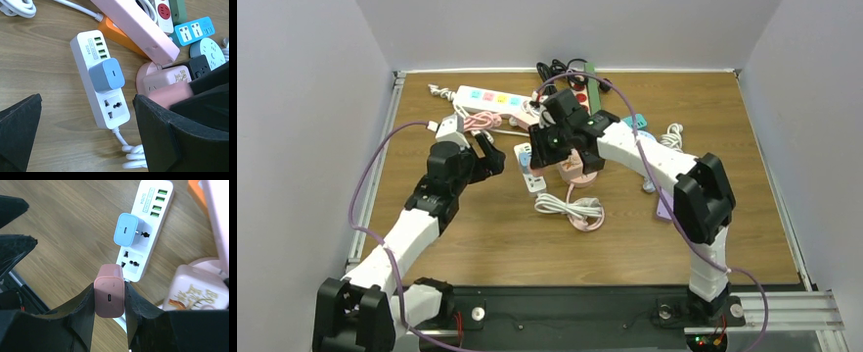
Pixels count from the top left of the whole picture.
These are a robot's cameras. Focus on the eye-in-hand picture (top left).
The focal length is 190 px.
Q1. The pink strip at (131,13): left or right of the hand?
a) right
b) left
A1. a

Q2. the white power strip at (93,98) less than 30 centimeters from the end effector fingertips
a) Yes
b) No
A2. a

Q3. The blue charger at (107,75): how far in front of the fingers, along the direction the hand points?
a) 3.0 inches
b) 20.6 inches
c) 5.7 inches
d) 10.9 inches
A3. a

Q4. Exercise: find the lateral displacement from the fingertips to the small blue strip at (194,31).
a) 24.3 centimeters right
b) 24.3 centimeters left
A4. a

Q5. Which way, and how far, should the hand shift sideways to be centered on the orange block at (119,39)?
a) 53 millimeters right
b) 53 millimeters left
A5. a

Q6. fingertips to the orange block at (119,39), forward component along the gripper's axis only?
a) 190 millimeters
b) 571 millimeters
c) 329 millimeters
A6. a

